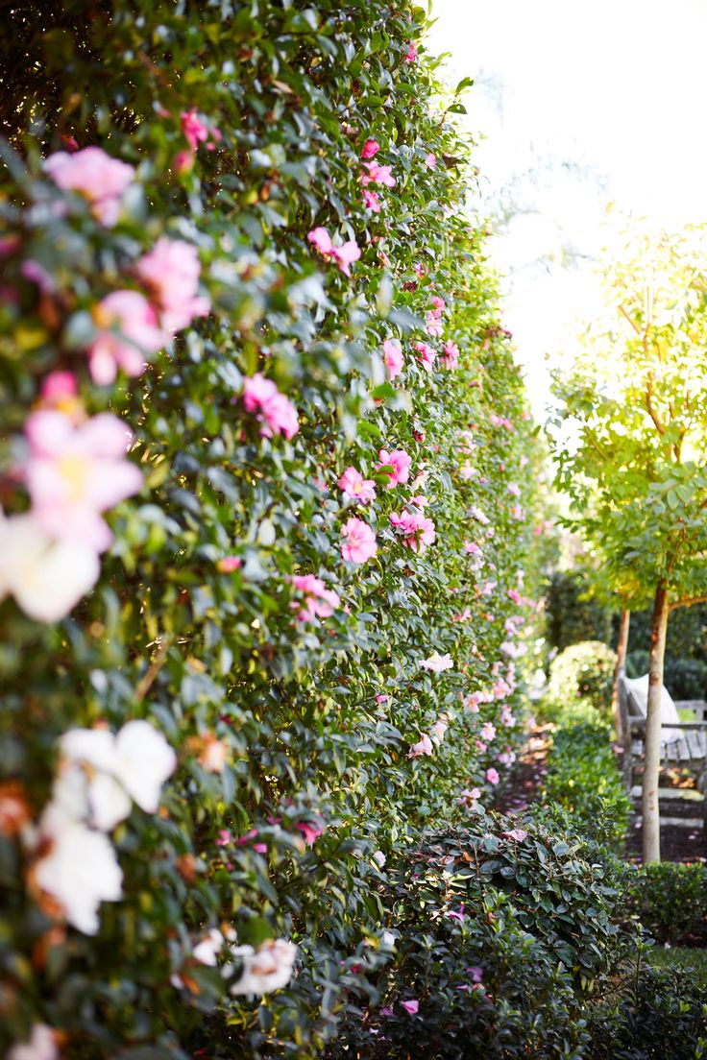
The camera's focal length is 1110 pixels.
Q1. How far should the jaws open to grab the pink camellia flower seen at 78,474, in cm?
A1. 7.6 centimetres.

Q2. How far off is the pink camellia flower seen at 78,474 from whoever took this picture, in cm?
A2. 65.6 centimetres.

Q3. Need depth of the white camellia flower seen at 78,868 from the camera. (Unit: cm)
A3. 66.2 centimetres.

